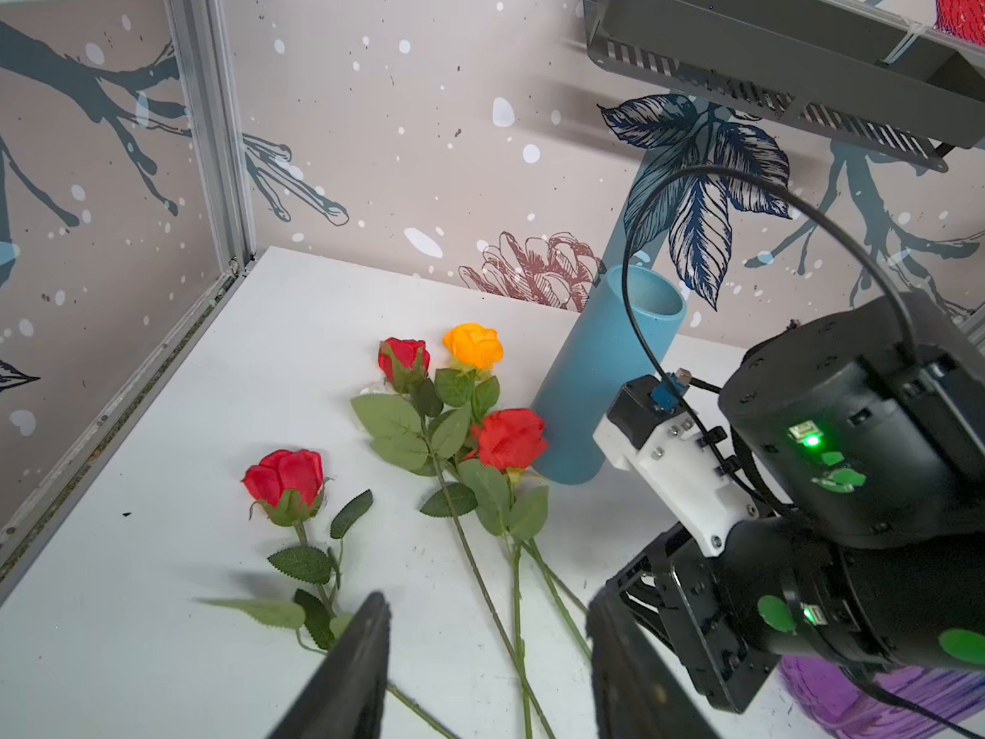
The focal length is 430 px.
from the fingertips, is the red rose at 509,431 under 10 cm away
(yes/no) No
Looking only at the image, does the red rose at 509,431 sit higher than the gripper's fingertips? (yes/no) Yes
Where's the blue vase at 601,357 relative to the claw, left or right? Right
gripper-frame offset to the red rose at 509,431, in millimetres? Right: 25 mm / down: 142 mm / forward: 269 mm
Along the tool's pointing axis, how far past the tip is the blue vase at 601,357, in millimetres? Approximately 262 mm
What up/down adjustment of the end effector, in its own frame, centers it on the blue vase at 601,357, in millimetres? Down: 68 mm
